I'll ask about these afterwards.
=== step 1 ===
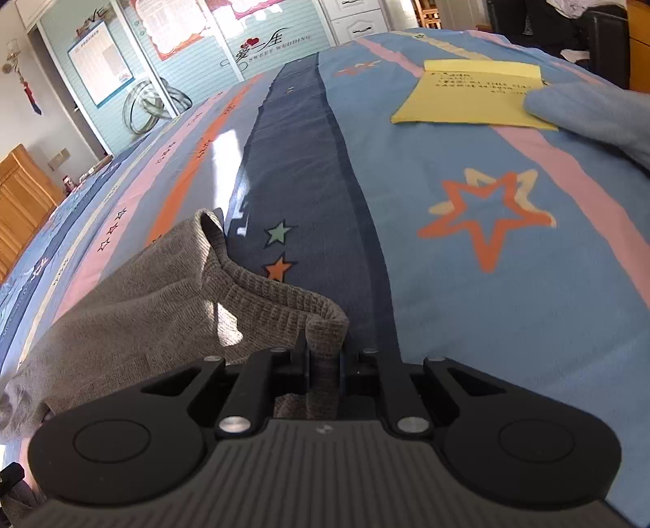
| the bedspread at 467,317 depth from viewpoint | 168 mm. |
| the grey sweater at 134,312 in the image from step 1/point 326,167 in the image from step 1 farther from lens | Point 326,167 in the image from step 1. |
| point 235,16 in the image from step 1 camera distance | 1493 mm. |
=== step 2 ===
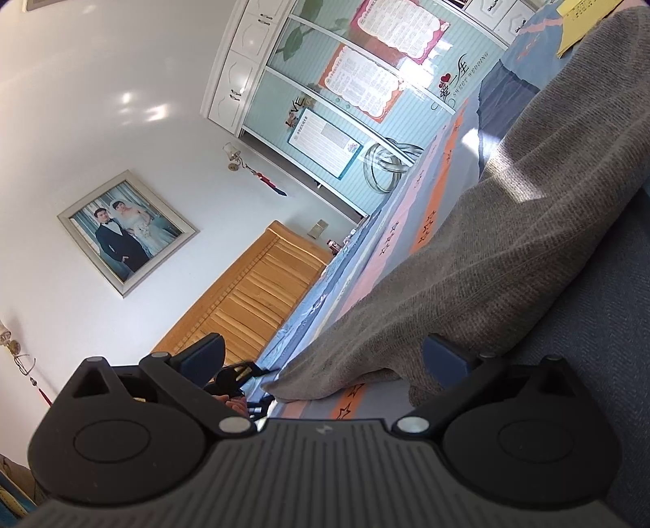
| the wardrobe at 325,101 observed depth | 2400 mm. |
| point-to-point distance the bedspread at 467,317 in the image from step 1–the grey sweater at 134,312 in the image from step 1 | 242 mm. |
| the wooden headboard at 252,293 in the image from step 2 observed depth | 1904 mm. |
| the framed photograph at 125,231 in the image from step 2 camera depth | 1861 mm. |
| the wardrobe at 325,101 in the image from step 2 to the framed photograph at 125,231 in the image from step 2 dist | 1957 mm. |
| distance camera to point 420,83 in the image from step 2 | 1968 mm. |
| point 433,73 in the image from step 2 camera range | 1870 mm. |
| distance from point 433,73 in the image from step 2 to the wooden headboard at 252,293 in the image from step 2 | 2080 mm. |
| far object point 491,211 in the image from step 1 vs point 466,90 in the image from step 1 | Point 466,90 in the image from step 1. |
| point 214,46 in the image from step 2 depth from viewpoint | 2253 mm. |
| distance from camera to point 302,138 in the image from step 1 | 417 mm. |
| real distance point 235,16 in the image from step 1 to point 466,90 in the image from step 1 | 2016 mm. |
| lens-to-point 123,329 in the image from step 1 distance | 203 mm. |
